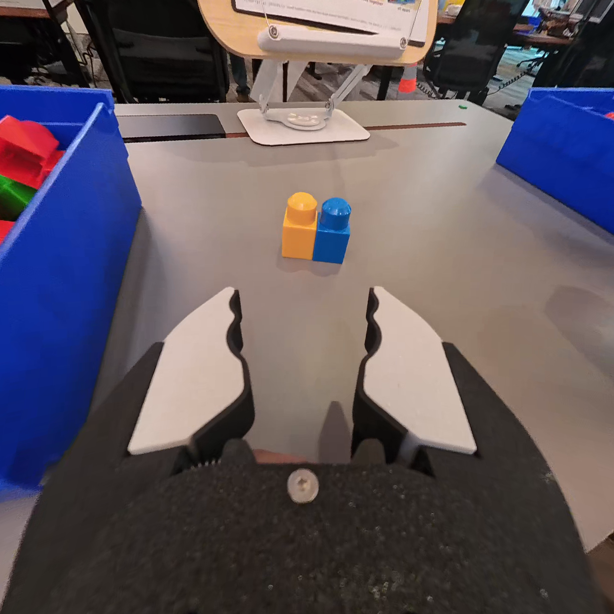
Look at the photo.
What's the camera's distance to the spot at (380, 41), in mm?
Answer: The depth is 348 mm.
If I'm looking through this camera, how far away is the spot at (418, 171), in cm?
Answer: About 41.7 cm.
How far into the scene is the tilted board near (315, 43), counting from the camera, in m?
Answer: It's roughly 0.325 m from the lens.
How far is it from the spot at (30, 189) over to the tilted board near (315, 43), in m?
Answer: About 0.356 m apart.
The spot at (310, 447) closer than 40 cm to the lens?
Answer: yes
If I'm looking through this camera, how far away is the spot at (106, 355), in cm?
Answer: 18.7 cm or so.
